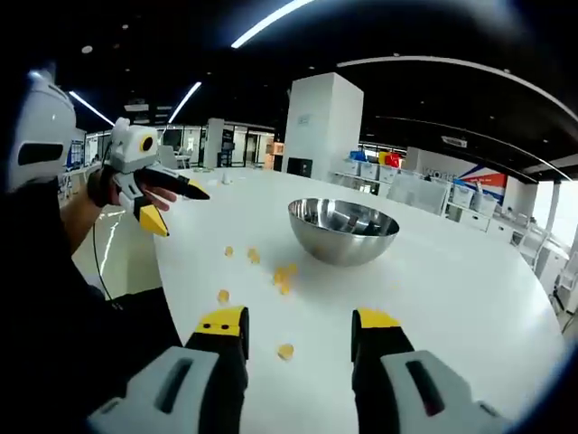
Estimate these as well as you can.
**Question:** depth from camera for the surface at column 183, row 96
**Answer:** About 3.80 m from the camera.

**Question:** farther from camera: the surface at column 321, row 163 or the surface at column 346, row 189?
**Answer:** the surface at column 321, row 163

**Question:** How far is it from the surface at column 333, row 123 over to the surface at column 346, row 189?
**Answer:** Roughly 2.13 m.

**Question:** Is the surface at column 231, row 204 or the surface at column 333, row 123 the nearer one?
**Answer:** The surface at column 231, row 204 is closer to the camera.

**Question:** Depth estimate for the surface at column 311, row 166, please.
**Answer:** The surface at column 311, row 166 sits about 3.05 m away.

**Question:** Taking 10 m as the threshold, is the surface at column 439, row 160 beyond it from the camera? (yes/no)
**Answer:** no

